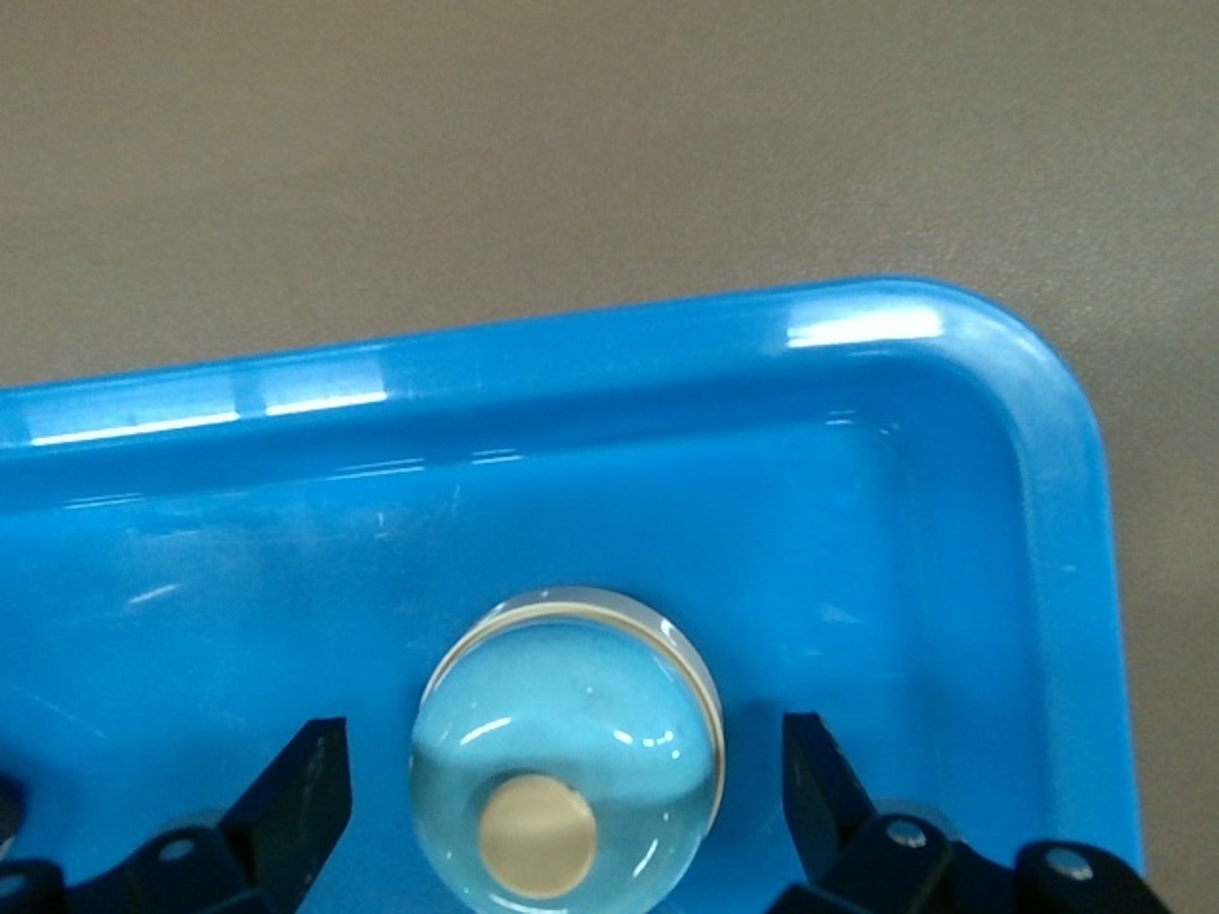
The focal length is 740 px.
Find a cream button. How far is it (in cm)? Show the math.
Location: (536, 827)
Opposite edges: (479, 836), (597, 836)
Apparent size = 597 - 479 = 118 px
Actual size ≈ 1.9 cm
Depth = focal length × actual size / apparent size = 740 × 1.9 / 118 = 11.9 cm
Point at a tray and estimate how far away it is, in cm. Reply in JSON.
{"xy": [844, 476], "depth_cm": 15.2}
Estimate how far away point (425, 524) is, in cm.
16.2
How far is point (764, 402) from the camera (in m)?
0.142
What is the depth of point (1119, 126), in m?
0.148
